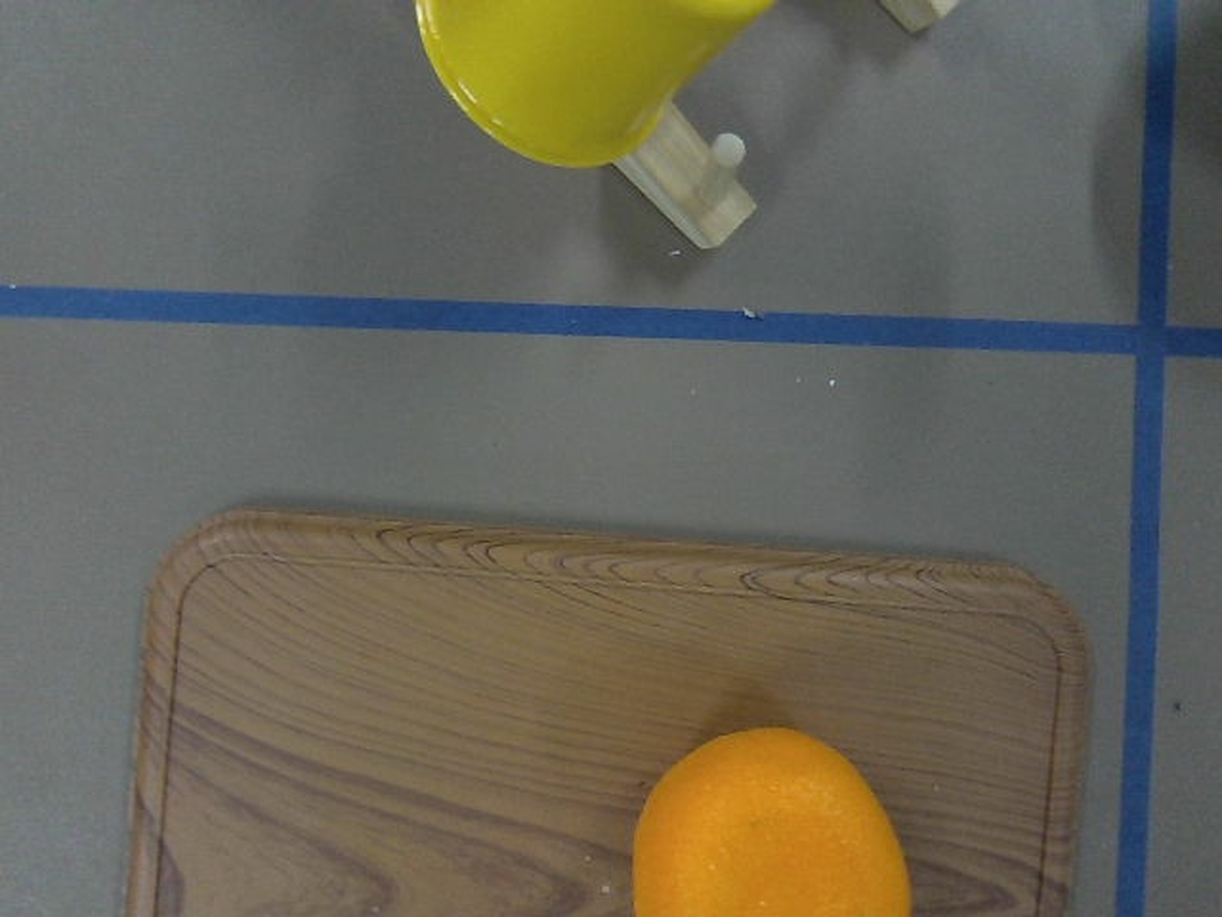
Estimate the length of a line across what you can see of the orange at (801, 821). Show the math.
Physical size ≈ 7.0 cm
Edge pixels: (638, 821), (890, 821)
Size in the image = 890 - 638 = 252 px
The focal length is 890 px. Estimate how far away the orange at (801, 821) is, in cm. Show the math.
Distance = focal length · physical size / size in the image = 890 · 7.0 / 252 = 24.7 cm
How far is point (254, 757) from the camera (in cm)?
27.5
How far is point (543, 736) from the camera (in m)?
0.278
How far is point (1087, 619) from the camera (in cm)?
29.9
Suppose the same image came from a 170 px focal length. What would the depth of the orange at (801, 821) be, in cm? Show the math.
Distance = focal length · physical size / size in the image = 170 · 7.0 / 252 = 4.7 cm
